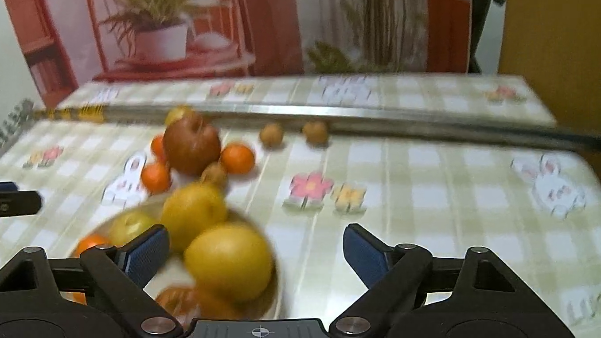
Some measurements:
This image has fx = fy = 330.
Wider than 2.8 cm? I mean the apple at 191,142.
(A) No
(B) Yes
(B)
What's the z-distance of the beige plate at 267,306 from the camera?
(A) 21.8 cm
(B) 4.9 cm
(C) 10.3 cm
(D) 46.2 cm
(A)
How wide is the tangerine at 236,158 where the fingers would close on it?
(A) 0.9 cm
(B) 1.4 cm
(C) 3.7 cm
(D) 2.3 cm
(C)
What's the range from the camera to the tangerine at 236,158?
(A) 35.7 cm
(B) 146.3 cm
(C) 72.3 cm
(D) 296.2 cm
(A)
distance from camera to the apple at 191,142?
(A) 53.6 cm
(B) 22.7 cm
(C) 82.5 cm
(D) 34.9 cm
(D)
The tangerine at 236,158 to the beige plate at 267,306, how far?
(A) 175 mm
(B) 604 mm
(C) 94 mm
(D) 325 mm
(A)
